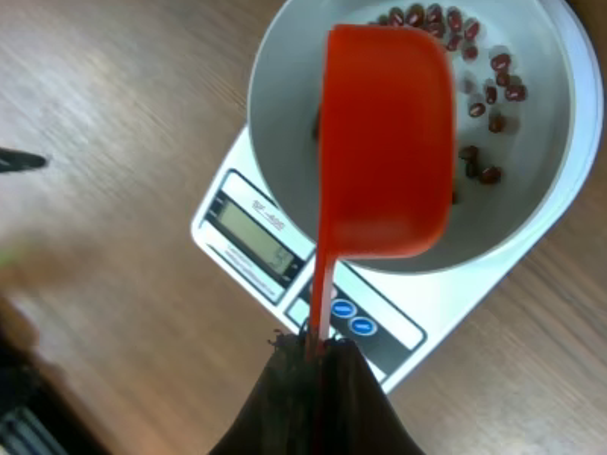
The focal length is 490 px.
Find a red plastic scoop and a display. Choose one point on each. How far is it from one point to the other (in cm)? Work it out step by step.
Red plastic scoop: at (386, 106), depth: about 8.8 cm
Display: at (237, 222), depth: about 29.0 cm
Difference in the image plane: about 7.3 cm
Depth difference = 29.0 - 8.8 = 20.2 cm
Distance = sqrt(difference in the image plane^2 + depth difference^2) = sqrt(7.3^2 + 20.2^2) = 21.5 cm
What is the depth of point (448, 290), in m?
0.245
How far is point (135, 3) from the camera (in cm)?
31.6
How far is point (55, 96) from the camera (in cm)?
35.3
